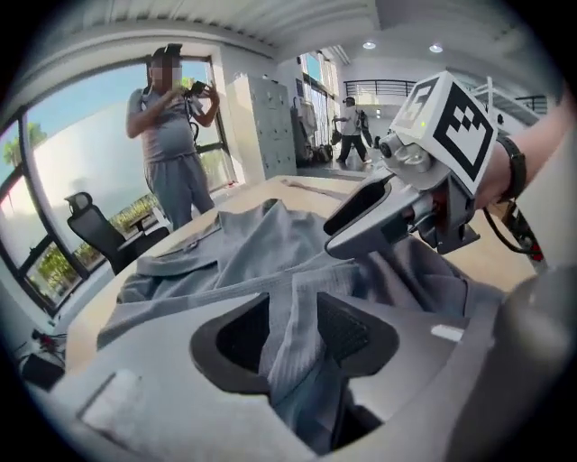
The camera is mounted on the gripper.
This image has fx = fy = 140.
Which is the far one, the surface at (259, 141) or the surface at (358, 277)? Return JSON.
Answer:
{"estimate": "surface at (259, 141)"}
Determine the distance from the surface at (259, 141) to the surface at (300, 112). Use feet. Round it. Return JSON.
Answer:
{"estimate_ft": 5}
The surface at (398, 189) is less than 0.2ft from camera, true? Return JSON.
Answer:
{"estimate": false}
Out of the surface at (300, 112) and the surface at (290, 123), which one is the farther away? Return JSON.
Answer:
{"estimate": "surface at (300, 112)"}
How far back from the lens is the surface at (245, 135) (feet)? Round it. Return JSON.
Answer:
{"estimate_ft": 5}
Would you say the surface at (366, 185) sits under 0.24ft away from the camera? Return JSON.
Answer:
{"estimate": false}
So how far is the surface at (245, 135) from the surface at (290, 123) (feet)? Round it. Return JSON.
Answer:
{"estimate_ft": 3}
